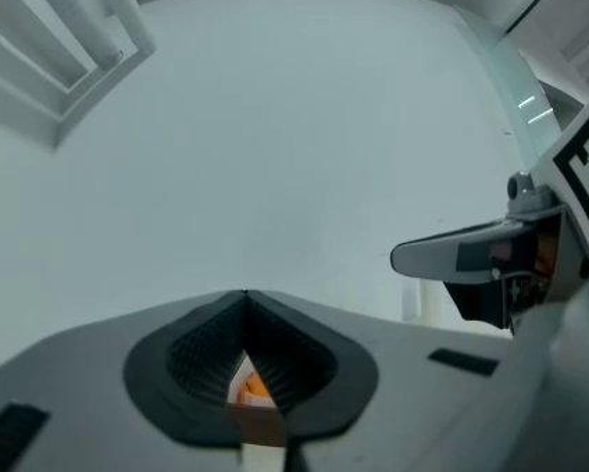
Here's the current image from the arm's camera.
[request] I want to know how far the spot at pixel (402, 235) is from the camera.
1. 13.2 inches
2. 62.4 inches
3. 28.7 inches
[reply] 3.
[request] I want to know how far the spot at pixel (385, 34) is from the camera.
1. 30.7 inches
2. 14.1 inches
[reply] 1.
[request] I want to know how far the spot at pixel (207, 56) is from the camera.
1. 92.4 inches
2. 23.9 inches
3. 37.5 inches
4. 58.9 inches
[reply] 2.
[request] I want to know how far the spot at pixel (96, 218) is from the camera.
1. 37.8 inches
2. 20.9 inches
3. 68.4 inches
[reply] 2.
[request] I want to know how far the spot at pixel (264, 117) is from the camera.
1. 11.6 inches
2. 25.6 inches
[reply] 2.
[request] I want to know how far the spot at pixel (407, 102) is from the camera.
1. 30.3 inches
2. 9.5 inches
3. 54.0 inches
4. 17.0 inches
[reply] 1.
